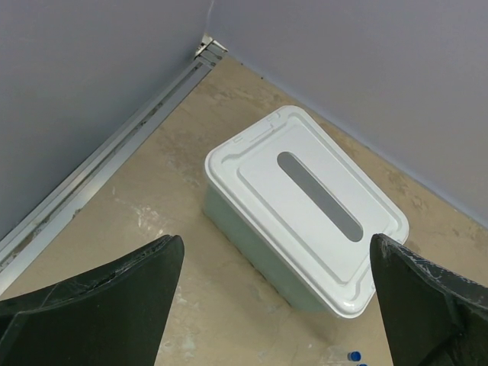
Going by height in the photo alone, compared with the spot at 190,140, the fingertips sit lower.
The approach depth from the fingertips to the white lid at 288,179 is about 0.236 m.
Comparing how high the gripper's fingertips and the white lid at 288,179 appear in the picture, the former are lower.
